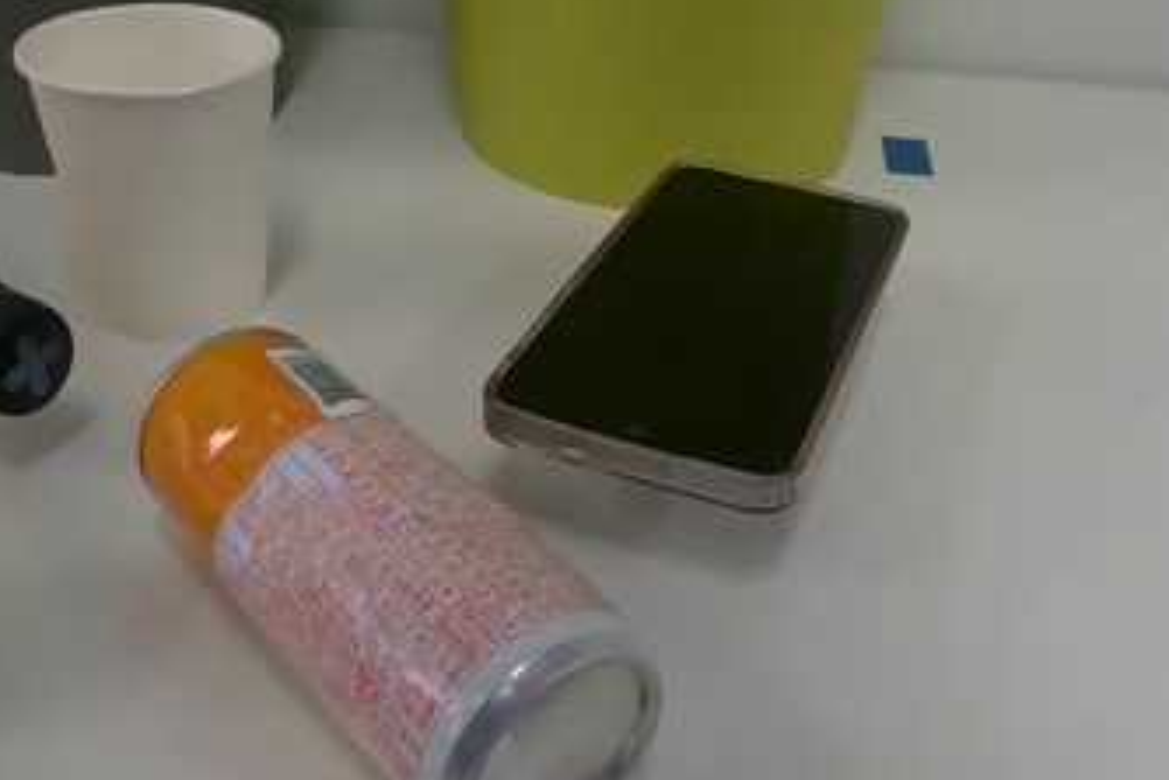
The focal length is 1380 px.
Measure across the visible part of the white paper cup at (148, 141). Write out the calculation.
Actual size ≈ 10.0 cm
Edge pixels: (148, 5), (148, 337)
Size in pixels = 337 - 5 = 332 px
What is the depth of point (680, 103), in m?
0.479
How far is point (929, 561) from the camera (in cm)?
35.0
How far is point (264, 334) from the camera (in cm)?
32.0
